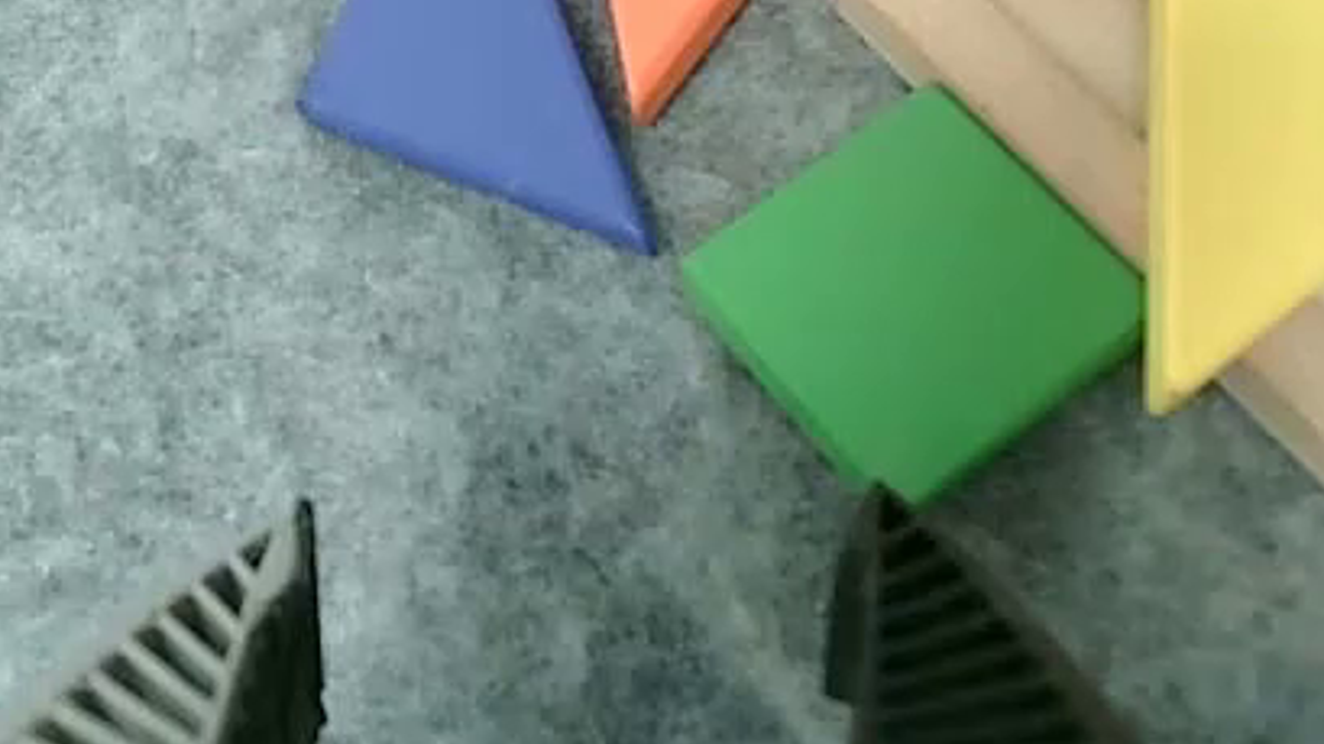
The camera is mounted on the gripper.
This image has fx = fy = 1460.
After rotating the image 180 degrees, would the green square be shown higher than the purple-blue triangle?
Yes.

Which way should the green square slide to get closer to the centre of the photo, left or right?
Left.

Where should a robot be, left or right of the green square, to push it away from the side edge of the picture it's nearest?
Right.

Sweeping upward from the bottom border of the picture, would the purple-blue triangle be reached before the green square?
No.

